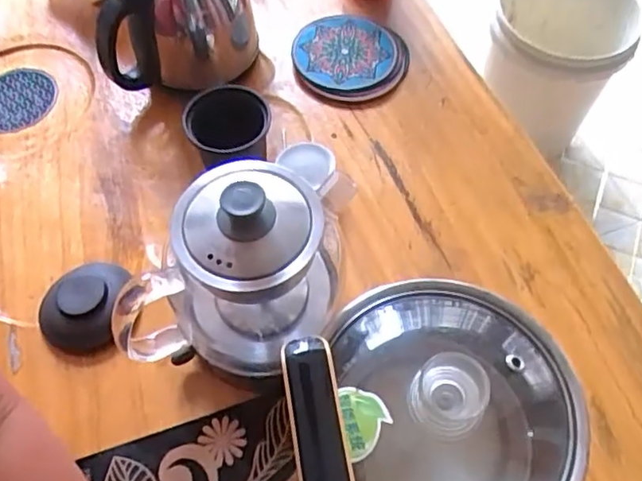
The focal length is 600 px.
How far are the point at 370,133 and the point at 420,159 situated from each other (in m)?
0.060

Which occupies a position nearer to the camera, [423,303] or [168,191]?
[423,303]

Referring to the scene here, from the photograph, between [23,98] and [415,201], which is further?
[23,98]

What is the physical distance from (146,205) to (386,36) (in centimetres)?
30.7

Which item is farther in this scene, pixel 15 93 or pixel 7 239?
pixel 15 93

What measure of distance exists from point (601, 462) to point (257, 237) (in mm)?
310

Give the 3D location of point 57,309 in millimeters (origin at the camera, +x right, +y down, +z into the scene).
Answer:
(-213, 56, 485)

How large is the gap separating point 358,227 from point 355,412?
0.254 meters

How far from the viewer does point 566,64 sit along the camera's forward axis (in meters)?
1.201

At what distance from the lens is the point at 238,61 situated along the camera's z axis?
0.637m

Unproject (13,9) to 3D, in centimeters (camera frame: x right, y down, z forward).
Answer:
(-36.5, -27.5, 71.1)

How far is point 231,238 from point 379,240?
0.233 metres

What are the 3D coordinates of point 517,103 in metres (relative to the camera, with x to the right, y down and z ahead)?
(0.438, -0.306, 1.321)

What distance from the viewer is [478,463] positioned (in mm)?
397

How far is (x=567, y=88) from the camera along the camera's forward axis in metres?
1.251

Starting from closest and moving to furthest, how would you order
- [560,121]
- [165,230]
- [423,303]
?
[423,303] → [165,230] → [560,121]

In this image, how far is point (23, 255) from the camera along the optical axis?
541 millimetres

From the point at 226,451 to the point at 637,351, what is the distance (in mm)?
339

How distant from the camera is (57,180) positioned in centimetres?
58.6

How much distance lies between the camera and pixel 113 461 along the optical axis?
0.438m

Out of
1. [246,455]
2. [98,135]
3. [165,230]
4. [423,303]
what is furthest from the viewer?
[98,135]

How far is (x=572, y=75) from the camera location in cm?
121.8

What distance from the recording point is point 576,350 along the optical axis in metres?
0.483
